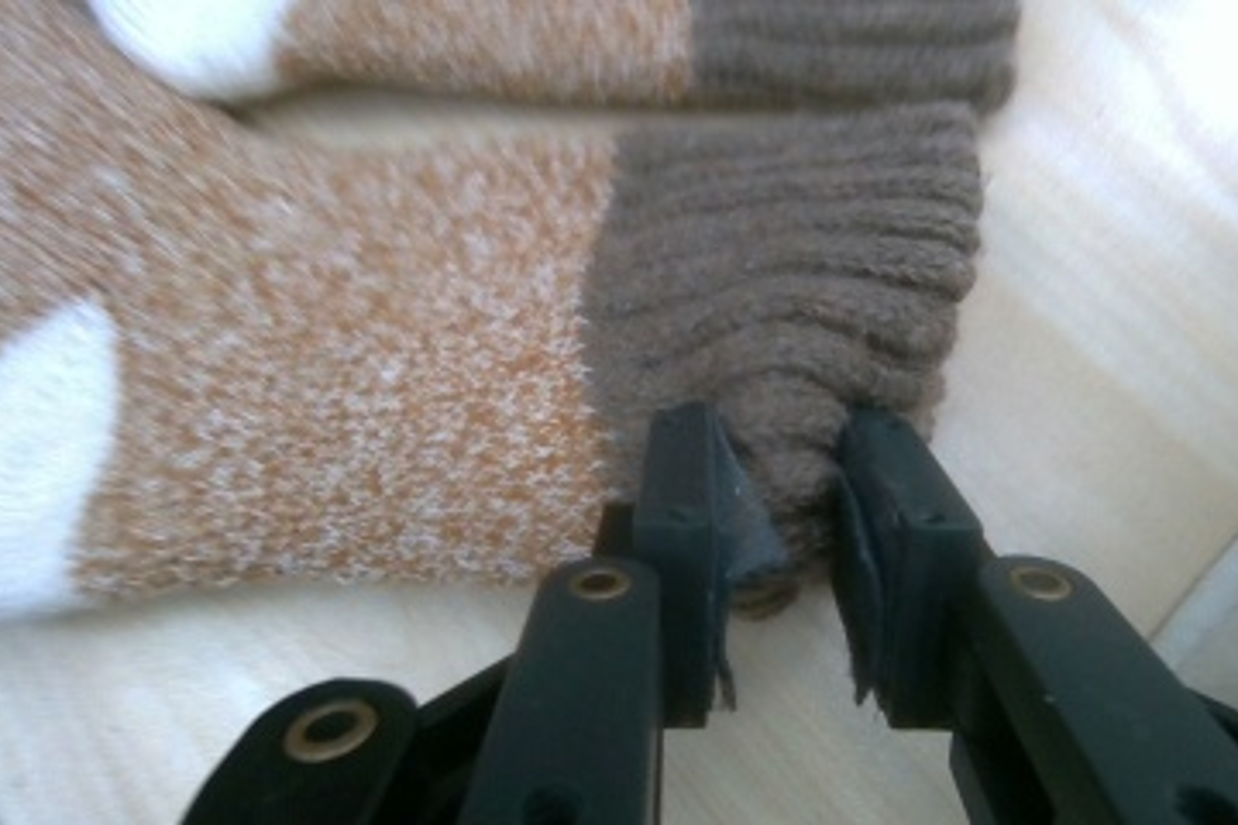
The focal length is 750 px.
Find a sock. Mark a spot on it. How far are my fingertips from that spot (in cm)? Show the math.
Where the fingertips would meet: pixel (762, 455), depth ≈ 11.2 cm
Sock: pixel (520, 49), depth ≈ 13.9 cm
Ahead = object depth − fingertip depth = 13.9 − 11.2 = 2.7 cm
Right of the fingertips ≈ -4.3 cm
Down from the fingertips ≈ -7.4 cm
Total distance = √(ahead² + right² + down²) = √(2.7² + (-4.3)² + (-7.4)²) = 9.0 cm
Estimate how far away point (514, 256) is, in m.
0.12
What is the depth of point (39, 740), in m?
0.12
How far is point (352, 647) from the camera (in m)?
0.11
